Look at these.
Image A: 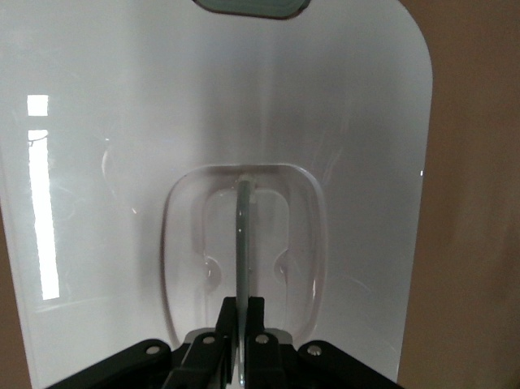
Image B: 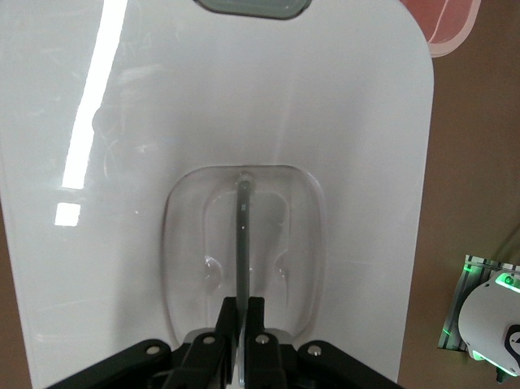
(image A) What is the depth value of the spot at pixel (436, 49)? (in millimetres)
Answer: 374mm
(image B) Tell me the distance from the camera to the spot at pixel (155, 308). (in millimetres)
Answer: 181mm
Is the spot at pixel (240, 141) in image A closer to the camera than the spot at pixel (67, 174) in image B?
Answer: no
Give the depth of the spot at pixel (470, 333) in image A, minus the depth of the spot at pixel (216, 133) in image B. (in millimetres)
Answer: 289mm
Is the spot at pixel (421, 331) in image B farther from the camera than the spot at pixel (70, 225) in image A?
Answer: yes
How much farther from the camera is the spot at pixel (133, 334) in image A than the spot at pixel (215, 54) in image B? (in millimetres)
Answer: 48mm
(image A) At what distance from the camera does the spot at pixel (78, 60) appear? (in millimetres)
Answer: 171mm
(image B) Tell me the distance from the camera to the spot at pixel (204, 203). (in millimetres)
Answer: 175mm
